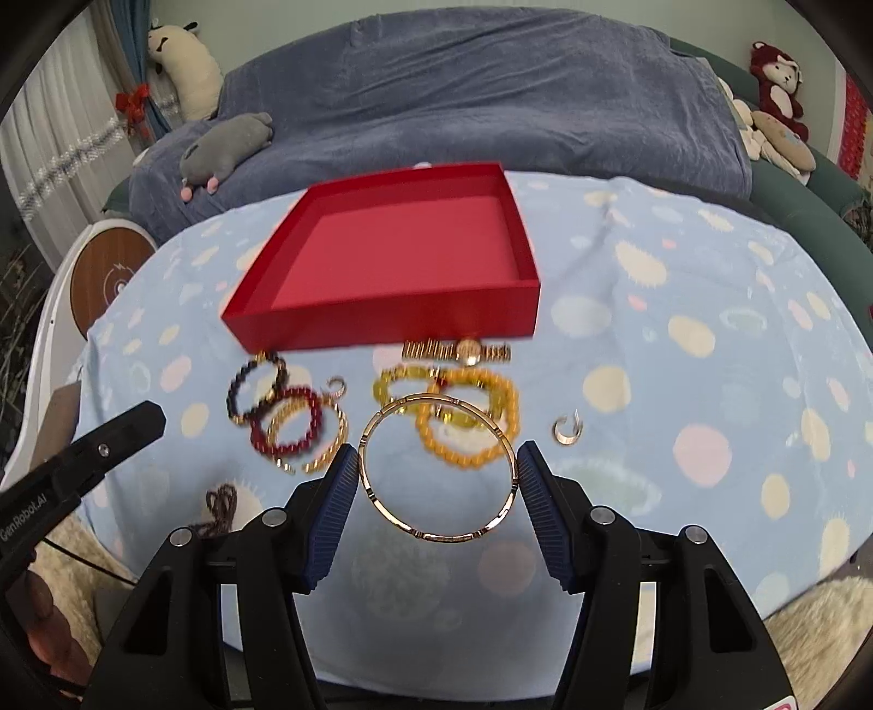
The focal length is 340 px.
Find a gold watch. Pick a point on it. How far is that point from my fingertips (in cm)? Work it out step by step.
Where the fingertips would meet: at (441, 460), depth ≈ 12.9 cm
Gold watch: at (468, 351), depth ≈ 23.3 cm
Ahead = object depth − fingertip depth = 23.3 − 12.9 = 10.4 cm
Right of the fingertips ≈ 1.9 cm
Down from the fingertips ≈ -4.8 cm
Distance = √(ahead² + right² + down²) = √(10.4² + 1.9² + (-4.8)²) = 11.6 cm
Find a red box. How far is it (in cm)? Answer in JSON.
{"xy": [398, 255], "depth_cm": 32.1}
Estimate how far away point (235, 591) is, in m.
0.146
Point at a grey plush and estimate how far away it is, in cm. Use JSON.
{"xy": [213, 156], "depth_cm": 81.2}
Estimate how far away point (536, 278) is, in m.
0.209
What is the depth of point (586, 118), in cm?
78.9
